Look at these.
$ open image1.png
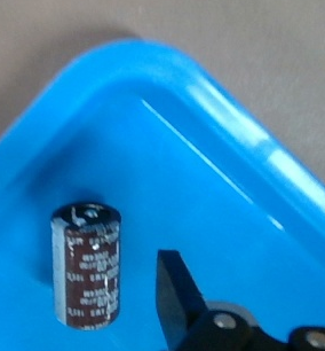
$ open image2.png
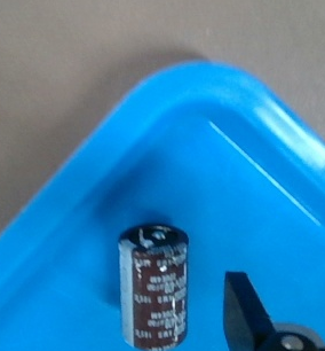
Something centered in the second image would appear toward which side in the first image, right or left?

left

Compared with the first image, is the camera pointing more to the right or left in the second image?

left

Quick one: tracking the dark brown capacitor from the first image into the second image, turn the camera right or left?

right

